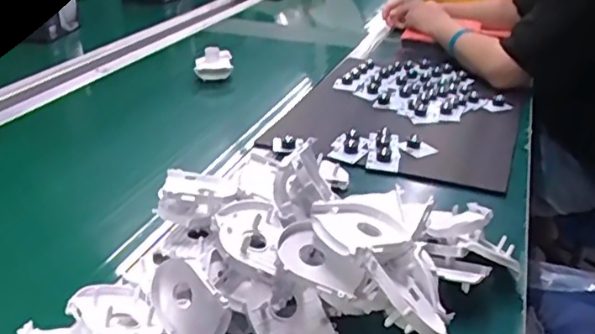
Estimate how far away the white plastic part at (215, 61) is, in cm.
114.4
